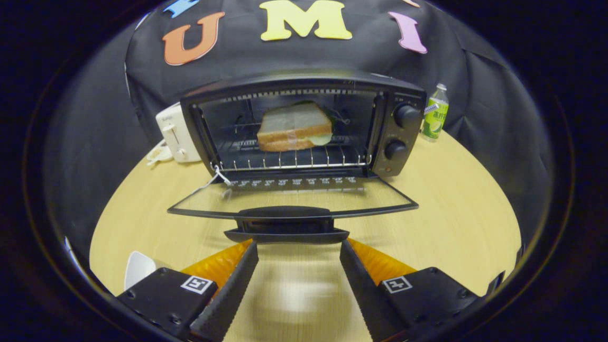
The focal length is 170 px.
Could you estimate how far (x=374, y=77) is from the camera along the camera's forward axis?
182 millimetres

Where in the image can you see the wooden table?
(459, 221)

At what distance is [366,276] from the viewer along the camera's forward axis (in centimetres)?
8.1

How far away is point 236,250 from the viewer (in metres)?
0.116

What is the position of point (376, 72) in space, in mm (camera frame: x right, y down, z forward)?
(294, -458, 526)

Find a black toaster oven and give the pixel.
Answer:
[401,136]

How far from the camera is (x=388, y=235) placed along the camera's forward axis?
0.189m

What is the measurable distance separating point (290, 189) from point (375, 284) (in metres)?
0.210

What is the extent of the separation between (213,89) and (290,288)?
0.269 m

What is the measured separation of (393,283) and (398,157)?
21.5 cm

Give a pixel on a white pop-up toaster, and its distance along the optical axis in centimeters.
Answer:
[176,133], 28.3 centimeters

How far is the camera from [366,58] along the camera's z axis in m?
0.489

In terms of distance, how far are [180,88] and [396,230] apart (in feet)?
2.831

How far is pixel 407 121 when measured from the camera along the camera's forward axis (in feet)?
0.621

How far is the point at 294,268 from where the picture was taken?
0.162 metres

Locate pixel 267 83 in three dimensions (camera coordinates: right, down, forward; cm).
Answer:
(-3.7, -10.4, 15.1)

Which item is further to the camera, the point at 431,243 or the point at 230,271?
the point at 431,243

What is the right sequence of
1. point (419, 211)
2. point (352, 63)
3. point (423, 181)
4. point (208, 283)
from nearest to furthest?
point (208, 283) < point (419, 211) < point (423, 181) < point (352, 63)

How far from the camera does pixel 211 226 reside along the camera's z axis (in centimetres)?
20.6

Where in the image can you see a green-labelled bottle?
(435, 112)
